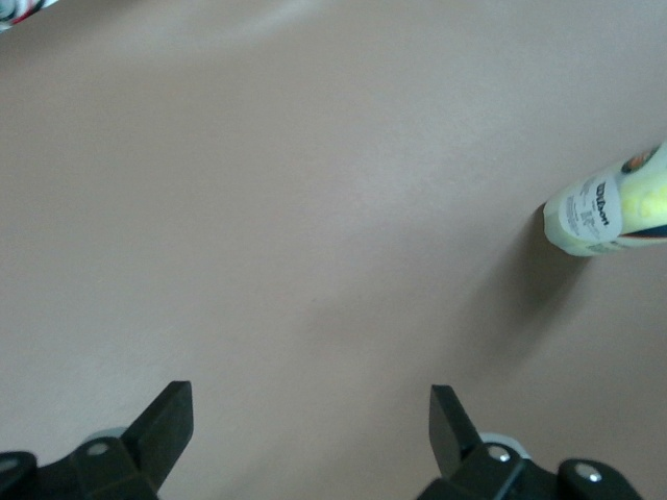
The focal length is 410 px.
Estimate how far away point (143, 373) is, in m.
0.347
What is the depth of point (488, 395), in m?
0.382
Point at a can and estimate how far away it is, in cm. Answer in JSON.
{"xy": [604, 208], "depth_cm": 32.6}
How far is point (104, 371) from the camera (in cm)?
34.4
